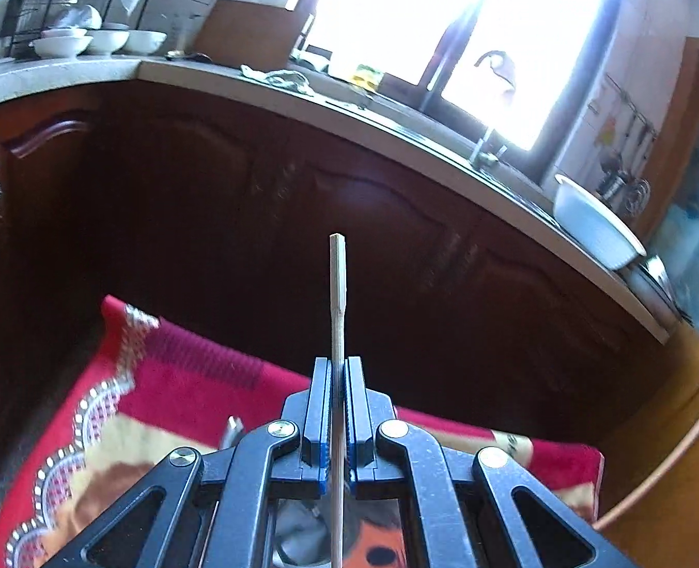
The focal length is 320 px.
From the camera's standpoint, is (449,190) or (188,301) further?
(188,301)

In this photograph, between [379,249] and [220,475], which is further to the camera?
[379,249]

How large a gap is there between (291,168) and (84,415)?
537 millimetres

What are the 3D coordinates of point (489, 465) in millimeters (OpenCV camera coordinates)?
(36, 45, 65)

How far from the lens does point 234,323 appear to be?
0.798 m

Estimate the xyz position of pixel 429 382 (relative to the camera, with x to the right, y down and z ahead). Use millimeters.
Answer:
(224, 275, 842)

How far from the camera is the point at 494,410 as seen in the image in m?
0.895

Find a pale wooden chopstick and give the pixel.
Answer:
(338, 309)

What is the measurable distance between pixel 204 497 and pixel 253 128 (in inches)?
24.24

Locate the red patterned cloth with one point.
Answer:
(173,392)

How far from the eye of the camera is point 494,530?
48 mm

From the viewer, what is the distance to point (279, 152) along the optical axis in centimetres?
56.7

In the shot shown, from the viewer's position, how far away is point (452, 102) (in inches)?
38.90

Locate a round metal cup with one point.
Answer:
(310, 539)

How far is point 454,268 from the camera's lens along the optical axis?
0.661 metres

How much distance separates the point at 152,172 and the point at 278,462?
73.9cm

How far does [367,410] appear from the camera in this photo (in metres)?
0.095

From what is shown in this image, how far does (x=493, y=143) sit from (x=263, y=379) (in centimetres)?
95.9

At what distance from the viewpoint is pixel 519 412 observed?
89.3 cm
